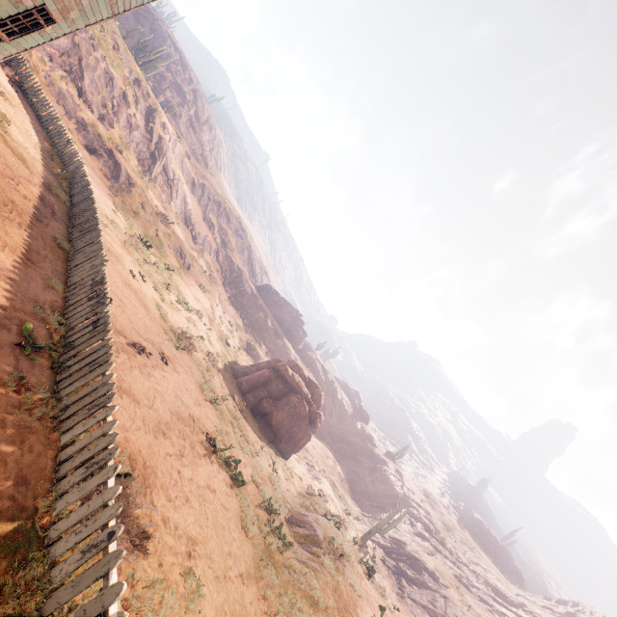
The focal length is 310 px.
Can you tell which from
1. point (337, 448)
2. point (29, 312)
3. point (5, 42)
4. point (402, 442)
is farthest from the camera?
point (402, 442)

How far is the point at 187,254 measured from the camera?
29.3 metres

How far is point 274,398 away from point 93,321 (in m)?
18.0

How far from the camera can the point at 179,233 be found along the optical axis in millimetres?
32531

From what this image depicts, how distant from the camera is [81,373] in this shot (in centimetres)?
526

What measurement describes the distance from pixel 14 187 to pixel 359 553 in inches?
1068

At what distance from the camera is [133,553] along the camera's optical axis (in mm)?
4094

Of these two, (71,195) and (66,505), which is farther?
(71,195)

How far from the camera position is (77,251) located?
32.1 ft

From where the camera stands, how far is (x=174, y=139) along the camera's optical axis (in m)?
36.6

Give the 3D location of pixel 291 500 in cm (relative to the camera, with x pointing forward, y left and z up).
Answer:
(1650, 90, -1029)

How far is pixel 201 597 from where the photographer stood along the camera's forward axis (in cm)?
495

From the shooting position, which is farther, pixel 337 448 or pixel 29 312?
pixel 337 448

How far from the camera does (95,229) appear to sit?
32.2 feet

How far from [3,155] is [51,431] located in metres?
9.36

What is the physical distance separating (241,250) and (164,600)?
55.6m

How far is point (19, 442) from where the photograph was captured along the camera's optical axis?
3891mm

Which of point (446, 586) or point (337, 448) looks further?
point (337, 448)

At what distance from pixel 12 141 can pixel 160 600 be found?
13.8 m

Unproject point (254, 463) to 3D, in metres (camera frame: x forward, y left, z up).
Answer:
(14.34, 2.49, -7.19)

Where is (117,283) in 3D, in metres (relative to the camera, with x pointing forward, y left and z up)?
(11.52, 7.14, 0.92)

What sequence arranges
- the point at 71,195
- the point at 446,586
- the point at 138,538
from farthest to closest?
the point at 446,586 > the point at 71,195 > the point at 138,538

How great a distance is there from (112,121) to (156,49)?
1926cm
